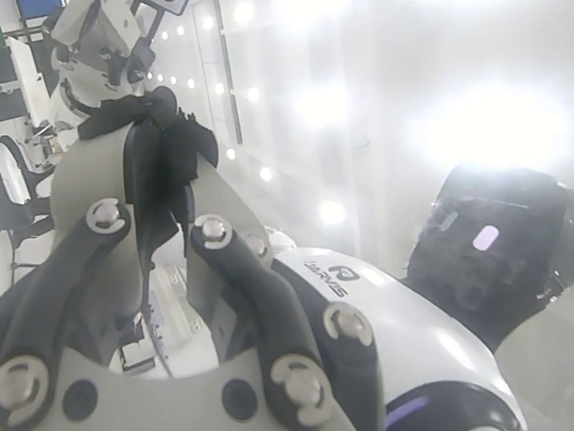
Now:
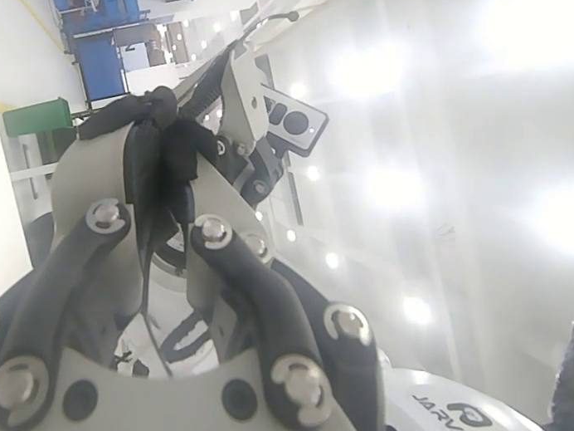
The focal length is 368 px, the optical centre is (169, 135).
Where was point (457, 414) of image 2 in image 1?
[335, 273]
